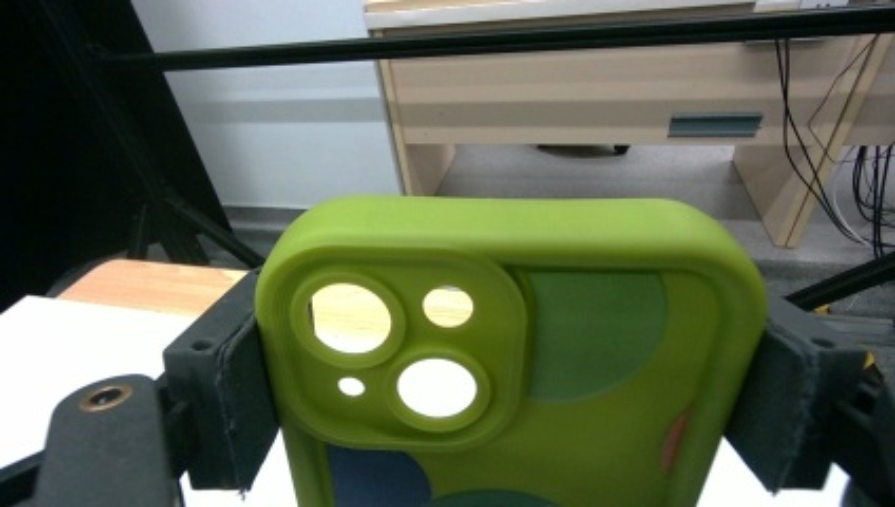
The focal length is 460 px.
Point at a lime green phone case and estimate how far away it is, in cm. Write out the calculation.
Pixel: (547, 400)
Opposite edges: (264, 351), (752, 351)
Span in pixels = 752 - 264 = 488 px
Real span ≈ 8.1 cm
Distance from the camera = focal length · real span / span in pixels = 460 · 8.1 / 488 = 7.6 cm
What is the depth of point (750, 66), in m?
1.093
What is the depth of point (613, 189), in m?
1.729
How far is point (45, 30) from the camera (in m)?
1.133
